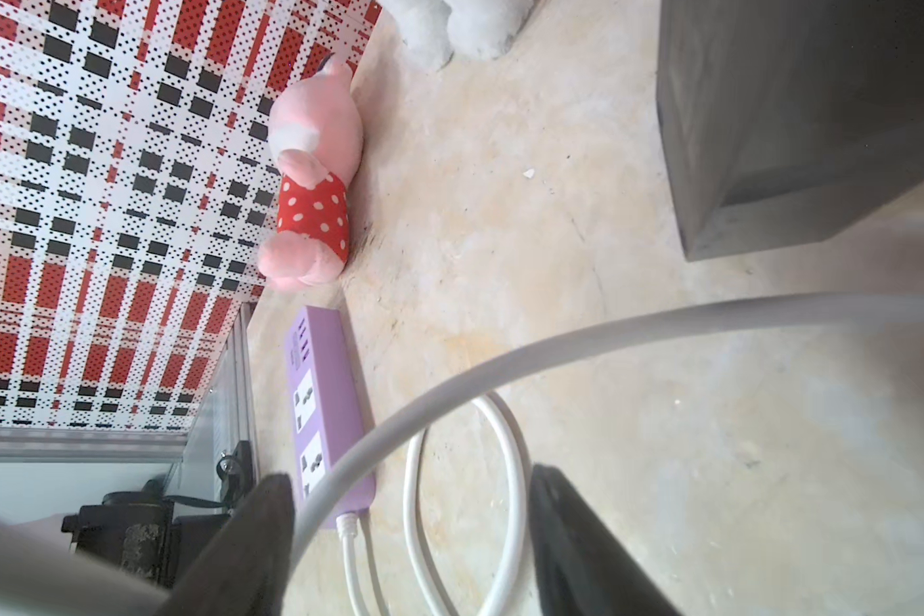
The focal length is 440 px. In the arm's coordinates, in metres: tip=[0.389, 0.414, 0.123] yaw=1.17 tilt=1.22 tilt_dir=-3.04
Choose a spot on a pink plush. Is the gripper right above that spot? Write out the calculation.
Pink plush: at (316, 121)
Spot straight below the gripper: (408, 510)
Gap right in the image ≈ -0.186 m
Gap up in the image ≈ 0.278 m
Image right, in the arm's axes = (cos(yaw), sin(yaw)) = (cos(1.17), sin(1.17)) = (0.390, 0.921)
Image up, in the arm's axes = (-sin(yaw), cos(yaw)) = (-0.921, 0.390)
Move = gap right × image right + gap up × image up = -0.186 × (0.390, 0.921) + 0.278 × (-0.921, 0.390) = (-0.329, -0.063) m
Target = tip + move = (0.389, 0.414) + (-0.329, -0.063) = (0.060, 0.351) m
Distance to move = √((-0.329)² + (-0.063)²) = 0.335 m
Lined up (within 0.02 m)? 0.335 ≥ 0.02, so no
